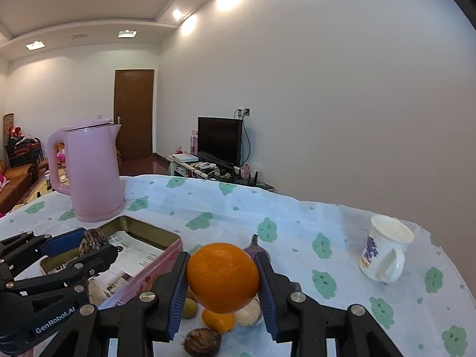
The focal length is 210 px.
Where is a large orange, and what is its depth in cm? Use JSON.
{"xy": [223, 277], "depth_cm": 9.3}
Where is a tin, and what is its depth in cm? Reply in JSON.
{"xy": [151, 268], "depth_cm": 25.0}
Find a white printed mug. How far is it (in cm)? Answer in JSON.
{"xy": [384, 253], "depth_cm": 25.6}
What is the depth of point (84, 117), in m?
3.228
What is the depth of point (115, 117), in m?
3.600
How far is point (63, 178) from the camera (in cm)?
160.1
